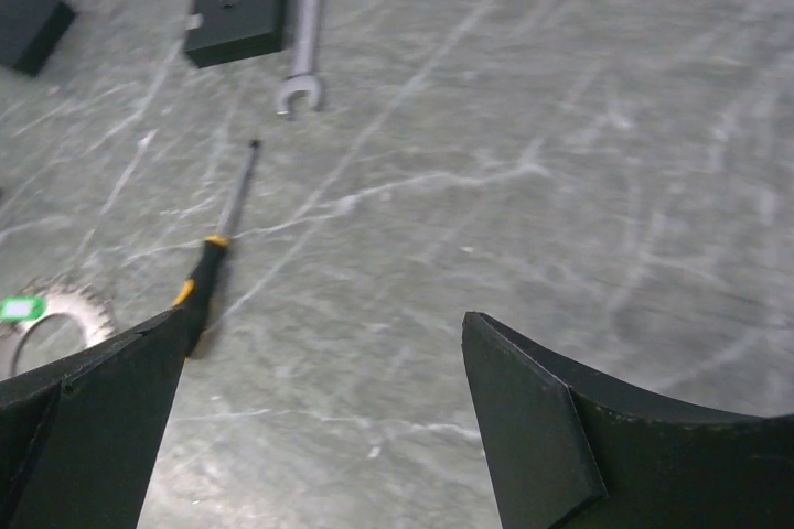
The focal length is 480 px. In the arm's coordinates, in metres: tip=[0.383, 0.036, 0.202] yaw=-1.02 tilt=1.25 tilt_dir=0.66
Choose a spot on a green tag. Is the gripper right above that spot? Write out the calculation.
Green tag: pixel (20, 308)
Going straight down, the gripper lands at: (423, 387)
Gap right in the image ≈ -0.380 m
Gap up in the image ≈ 0.082 m
Image right, in the arm's axes = (cos(yaw), sin(yaw)) = (cos(-1.02), sin(-1.02)) = (0.523, -0.852)
Image up, in the arm's axes = (-sin(yaw), cos(yaw)) = (0.852, 0.523)
Move = gap right · image right + gap up · image up = -0.380 · (0.523, -0.852) + 0.082 · (0.852, 0.523) = (-0.129, 0.367) m
New position = tip + move = (0.383, 0.036) + (-0.129, 0.367) = (0.254, 0.403) m
Distance to move = √((-0.129)² + 0.367²) = 0.389 m
Lined up (within 0.02 m)? 0.389 ≥ 0.02, so no
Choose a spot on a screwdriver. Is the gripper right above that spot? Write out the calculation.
Screwdriver: pixel (192, 300)
Going straight down, the gripper lands at: (423, 387)
Gap right in the image ≈ -0.171 m
Gap up in the image ≈ 0.067 m
Image right, in the arm's axes = (cos(yaw), sin(yaw)) = (cos(-1.02), sin(-1.02)) = (0.523, -0.852)
Image up, in the arm's axes = (-sin(yaw), cos(yaw)) = (0.852, 0.523)
Move = gap right · image right + gap up · image up = -0.171 · (0.523, -0.852) + 0.067 · (0.852, 0.523) = (-0.032, 0.181) m
New position = tip + move = (0.383, 0.036) + (-0.032, 0.181) = (0.351, 0.217) m
Distance to move = √((-0.032)² + 0.181²) = 0.184 m
Lined up (within 0.02 m)? 0.184 ≥ 0.02, so no
